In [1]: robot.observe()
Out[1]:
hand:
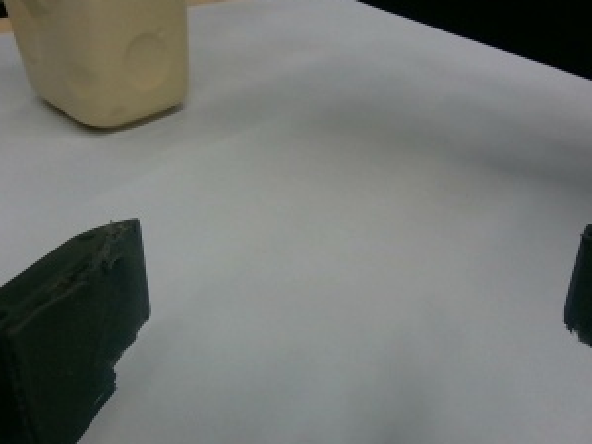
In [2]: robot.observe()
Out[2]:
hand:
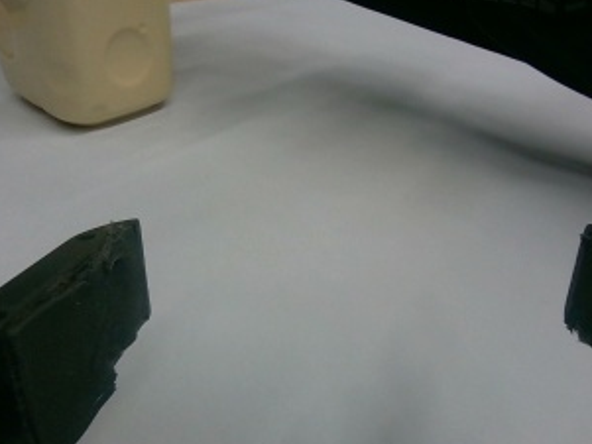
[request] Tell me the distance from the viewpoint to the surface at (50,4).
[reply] 0.216 meters
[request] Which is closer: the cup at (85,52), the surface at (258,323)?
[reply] the surface at (258,323)
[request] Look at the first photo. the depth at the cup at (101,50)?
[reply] 0.237 meters
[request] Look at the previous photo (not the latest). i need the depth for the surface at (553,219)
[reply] 0.265 meters
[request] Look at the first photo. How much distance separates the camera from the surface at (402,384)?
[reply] 0.166 meters
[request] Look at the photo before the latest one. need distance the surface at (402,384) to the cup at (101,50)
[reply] 0.227 meters
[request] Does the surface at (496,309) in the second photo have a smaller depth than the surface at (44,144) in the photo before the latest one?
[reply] yep
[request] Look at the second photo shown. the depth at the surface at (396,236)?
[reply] 0.231 meters
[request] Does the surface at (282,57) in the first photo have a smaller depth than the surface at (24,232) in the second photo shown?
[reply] nope
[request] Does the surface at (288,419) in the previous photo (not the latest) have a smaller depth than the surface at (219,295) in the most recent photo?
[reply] yep
